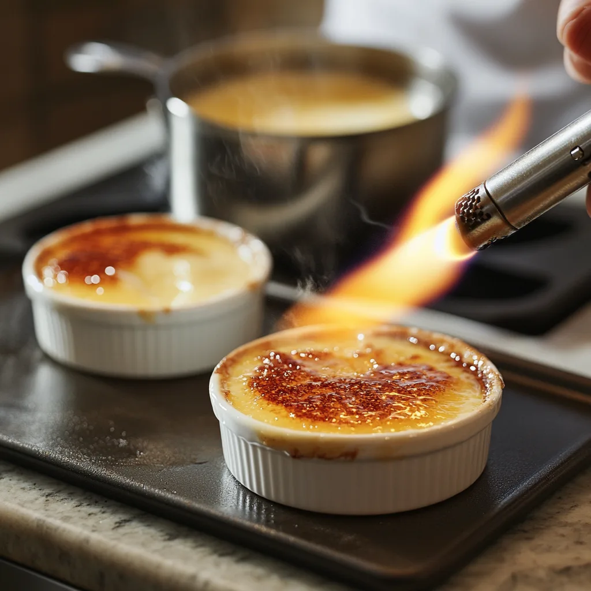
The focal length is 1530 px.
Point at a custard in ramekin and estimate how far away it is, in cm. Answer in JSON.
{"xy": [356, 418], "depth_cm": 56.2}
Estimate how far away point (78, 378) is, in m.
0.662
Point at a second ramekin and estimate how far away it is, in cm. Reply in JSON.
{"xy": [148, 329], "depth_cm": 65.9}
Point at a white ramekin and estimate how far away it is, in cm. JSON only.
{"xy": [361, 456], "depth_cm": 54.7}
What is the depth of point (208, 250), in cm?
72.0
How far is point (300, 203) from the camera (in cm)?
72.0
